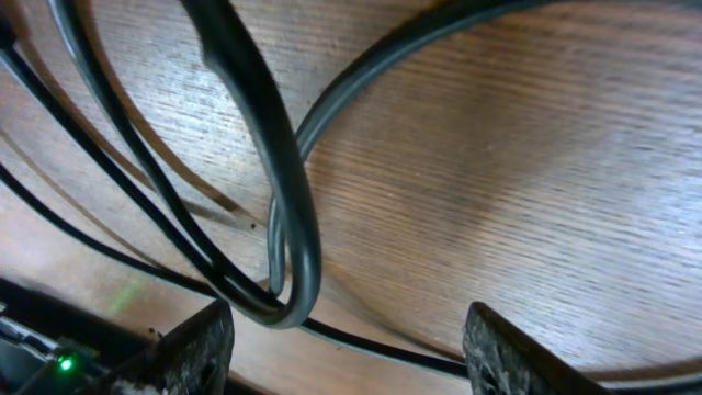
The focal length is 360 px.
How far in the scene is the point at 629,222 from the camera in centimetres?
8.0

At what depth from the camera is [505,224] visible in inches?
3.68

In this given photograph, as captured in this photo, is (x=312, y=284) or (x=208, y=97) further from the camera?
(x=208, y=97)

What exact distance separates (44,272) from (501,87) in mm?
373

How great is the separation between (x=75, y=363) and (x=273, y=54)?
1.159 ft

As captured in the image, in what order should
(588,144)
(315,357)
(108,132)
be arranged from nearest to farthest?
(588,144)
(108,132)
(315,357)

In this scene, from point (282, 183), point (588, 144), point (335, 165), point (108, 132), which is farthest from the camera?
point (108, 132)

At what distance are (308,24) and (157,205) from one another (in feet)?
0.37

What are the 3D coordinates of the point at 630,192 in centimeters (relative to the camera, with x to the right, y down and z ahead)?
(6.1, -0.1, 7.6)

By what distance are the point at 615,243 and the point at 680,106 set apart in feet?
0.12

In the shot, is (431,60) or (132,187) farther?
(132,187)

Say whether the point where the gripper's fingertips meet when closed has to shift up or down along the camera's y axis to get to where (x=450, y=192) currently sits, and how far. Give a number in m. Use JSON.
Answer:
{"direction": "up", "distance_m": 0.036}

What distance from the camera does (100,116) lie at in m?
0.13

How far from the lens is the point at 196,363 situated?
7.4 cm

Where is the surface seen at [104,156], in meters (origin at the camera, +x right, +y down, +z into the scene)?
(-0.098, -0.016, 0.142)

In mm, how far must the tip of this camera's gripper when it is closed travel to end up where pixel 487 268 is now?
45

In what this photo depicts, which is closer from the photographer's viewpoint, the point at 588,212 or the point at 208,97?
the point at 588,212

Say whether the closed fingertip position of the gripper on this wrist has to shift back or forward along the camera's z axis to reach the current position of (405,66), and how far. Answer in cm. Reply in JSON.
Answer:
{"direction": "back", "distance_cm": 1.8}

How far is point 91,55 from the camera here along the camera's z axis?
10.8cm

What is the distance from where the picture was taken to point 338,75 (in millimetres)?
83

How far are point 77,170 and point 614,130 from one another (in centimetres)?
20.1

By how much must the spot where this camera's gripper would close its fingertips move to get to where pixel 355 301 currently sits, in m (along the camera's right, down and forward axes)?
(0.003, 0.008, 0.049)

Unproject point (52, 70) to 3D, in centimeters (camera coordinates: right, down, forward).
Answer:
(-10.3, -4.4, 12.3)

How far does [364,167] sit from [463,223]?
0.03 meters

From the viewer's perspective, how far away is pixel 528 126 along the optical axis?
0.07m

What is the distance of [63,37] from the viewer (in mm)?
104

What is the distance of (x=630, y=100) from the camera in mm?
65
